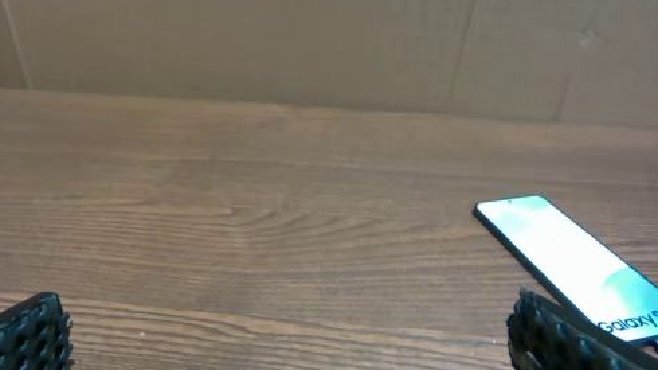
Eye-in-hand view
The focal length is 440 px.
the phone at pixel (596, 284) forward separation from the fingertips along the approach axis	178 mm
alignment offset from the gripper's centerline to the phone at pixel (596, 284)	Right by 237 mm and down by 149 mm
